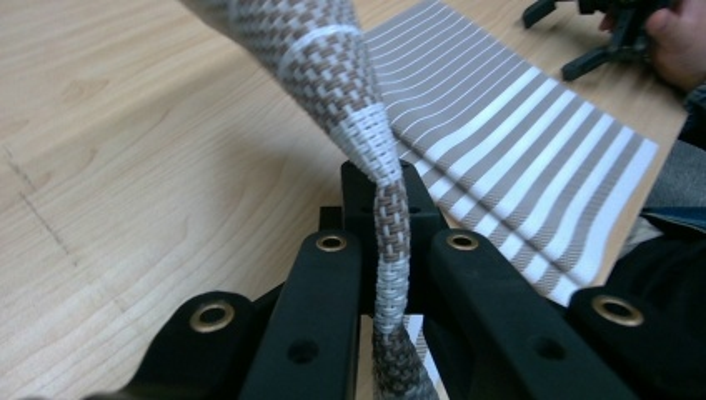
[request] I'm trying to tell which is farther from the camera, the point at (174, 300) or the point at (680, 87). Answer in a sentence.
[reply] Seen from the camera, of the point at (174, 300) and the point at (680, 87) the further one is the point at (680, 87).
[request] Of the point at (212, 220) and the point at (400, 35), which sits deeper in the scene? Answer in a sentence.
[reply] Of the point at (212, 220) and the point at (400, 35), the one sitting further away is the point at (400, 35).
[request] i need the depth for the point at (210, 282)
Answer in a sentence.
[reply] The estimated depth of the point at (210, 282) from the camera is 24.5 centimeters.
